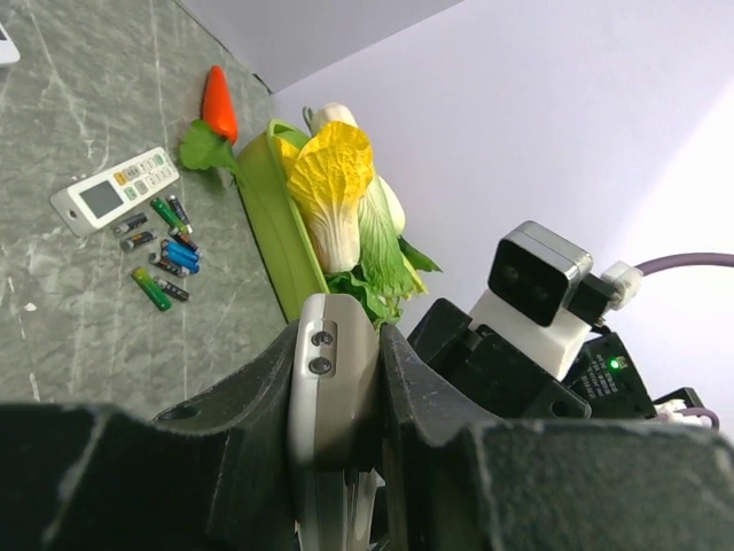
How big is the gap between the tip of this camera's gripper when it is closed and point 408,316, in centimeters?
70.5

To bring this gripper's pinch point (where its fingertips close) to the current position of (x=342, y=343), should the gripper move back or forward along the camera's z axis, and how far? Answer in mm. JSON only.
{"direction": "back", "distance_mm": 38}

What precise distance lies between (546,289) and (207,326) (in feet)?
1.109

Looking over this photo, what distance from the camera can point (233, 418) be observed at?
0.238 ft

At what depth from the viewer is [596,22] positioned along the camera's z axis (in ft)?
2.548

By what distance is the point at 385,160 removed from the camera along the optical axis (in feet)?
2.864

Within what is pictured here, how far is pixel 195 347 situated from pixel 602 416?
0.337m

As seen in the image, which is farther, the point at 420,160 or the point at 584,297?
the point at 420,160

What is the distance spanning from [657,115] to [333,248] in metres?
0.600

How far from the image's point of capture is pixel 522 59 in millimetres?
809

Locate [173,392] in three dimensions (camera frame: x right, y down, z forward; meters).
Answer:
(-0.160, 0.095, 0.373)

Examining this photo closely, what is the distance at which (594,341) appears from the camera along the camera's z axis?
0.281 meters

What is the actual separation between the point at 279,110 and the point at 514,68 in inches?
18.57

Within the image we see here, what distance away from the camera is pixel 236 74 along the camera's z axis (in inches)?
30.37

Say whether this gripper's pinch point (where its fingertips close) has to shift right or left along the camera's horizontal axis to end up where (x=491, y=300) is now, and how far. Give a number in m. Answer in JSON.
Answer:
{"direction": "right", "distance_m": 0.074}

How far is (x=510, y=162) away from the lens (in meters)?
0.809

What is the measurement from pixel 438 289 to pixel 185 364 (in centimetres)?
53.4

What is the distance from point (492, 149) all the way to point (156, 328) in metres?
0.662

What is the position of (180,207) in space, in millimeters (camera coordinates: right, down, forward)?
(-190, -73, 460)

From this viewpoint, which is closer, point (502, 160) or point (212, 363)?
point (212, 363)

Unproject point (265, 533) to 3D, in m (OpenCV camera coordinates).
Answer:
(-0.017, 0.044, 0.077)

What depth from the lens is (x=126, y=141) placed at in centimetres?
42.6

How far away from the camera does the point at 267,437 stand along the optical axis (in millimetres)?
77

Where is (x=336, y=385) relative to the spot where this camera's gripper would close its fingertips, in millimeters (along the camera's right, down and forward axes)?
(-1, 6, -47)

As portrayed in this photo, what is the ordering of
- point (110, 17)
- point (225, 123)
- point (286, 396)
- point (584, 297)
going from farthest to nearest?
point (225, 123)
point (110, 17)
point (584, 297)
point (286, 396)

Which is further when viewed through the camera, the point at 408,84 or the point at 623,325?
the point at 408,84

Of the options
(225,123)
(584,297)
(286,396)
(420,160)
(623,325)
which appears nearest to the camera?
(286,396)
